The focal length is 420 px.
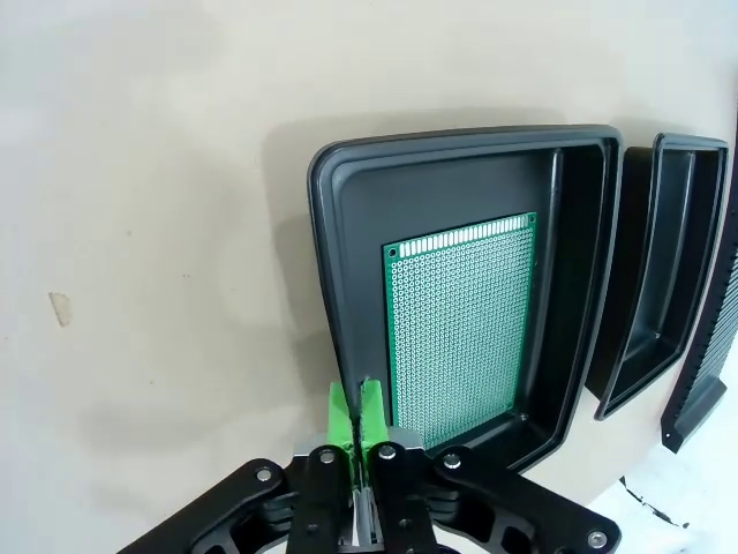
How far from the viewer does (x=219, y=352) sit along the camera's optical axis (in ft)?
0.456

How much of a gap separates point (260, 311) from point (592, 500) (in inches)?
19.62

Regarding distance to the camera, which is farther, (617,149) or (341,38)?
(617,149)

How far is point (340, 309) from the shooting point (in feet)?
0.389

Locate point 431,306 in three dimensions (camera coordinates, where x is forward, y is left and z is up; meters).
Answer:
(0.168, -0.026, -0.010)

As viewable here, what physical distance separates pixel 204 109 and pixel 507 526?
13.5 cm

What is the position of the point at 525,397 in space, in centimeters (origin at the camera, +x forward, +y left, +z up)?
(22.6, -9.2, -6.7)

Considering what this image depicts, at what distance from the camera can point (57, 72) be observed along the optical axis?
0.083 meters

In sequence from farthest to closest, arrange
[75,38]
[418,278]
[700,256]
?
[700,256]
[418,278]
[75,38]

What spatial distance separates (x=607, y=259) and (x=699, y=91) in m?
0.201

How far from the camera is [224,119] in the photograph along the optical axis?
11.1cm

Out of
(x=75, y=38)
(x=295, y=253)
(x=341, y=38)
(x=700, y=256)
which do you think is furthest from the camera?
(x=700, y=256)

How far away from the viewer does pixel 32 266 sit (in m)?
0.099

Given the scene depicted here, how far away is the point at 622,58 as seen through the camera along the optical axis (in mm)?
170

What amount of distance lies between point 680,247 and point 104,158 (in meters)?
0.359

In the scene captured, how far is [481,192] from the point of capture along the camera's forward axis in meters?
0.157

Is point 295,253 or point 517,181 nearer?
point 295,253

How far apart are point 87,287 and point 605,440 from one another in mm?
423

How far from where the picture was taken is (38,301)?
10.4cm

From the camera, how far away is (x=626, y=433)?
0.370 meters

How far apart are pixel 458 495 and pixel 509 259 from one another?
11.6 centimetres

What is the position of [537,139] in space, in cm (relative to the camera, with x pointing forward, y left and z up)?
(12.9, -5.8, 4.9)
